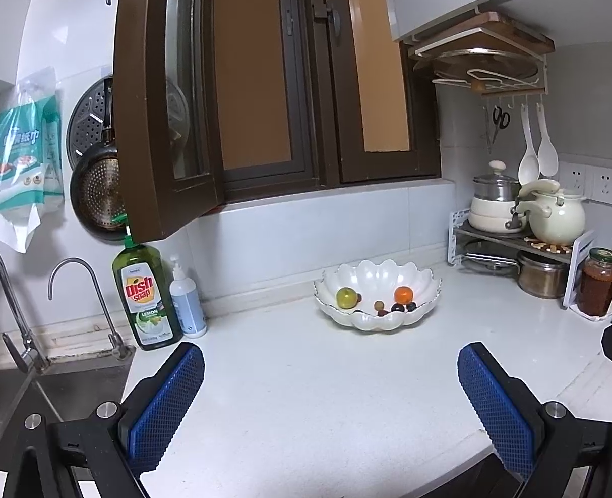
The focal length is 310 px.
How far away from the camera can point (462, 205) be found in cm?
89.7

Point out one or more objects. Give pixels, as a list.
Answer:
- white bowl (329,305)

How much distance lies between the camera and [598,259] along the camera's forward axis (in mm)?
450

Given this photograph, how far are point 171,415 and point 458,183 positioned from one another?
3.213ft

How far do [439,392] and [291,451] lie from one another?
23.9cm

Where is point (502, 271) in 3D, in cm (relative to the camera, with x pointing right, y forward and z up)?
(58.2, 78.7, -6.4)

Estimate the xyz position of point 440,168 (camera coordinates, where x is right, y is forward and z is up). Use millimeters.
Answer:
(435, 919, 265)

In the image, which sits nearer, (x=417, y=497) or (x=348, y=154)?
(x=417, y=497)

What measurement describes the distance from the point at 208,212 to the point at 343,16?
0.66m

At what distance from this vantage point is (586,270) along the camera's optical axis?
0.48m

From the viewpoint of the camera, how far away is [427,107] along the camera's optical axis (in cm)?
85.0

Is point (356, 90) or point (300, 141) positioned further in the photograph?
point (300, 141)

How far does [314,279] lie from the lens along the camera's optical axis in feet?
2.63

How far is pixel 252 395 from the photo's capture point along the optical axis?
45.9 centimetres

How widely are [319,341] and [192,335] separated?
11.20 inches

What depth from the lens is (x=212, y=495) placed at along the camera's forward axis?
0.902ft

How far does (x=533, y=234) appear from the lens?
658 millimetres

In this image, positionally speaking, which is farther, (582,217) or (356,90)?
(356,90)
